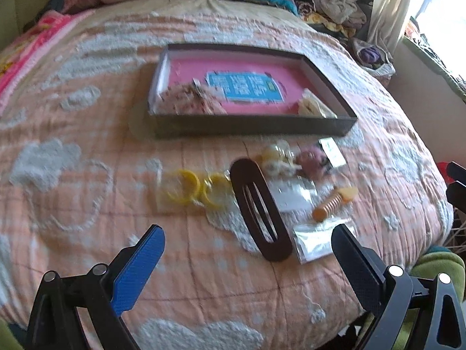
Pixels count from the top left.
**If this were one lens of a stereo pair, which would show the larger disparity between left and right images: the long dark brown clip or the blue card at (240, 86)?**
the long dark brown clip

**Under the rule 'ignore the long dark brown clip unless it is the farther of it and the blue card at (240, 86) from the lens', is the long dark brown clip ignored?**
yes

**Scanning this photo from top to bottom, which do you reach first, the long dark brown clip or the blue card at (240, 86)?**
the blue card

